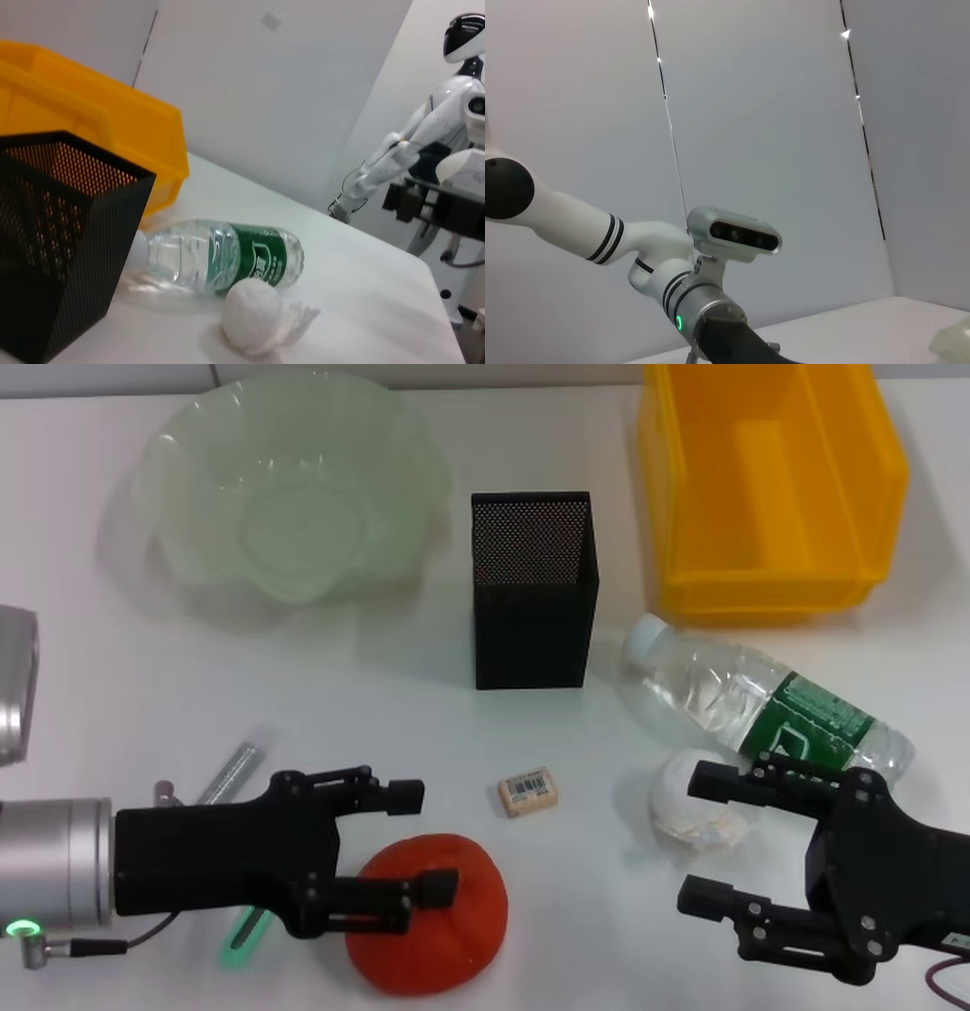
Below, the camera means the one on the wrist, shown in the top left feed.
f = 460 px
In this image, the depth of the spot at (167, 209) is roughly 55.7 cm.
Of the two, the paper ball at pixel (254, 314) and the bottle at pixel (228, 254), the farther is the bottle.
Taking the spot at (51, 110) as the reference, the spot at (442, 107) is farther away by 143.0 cm.
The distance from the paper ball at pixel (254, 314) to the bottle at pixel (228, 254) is 6.7 cm.
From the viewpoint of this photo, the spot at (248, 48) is 82.1 cm away.
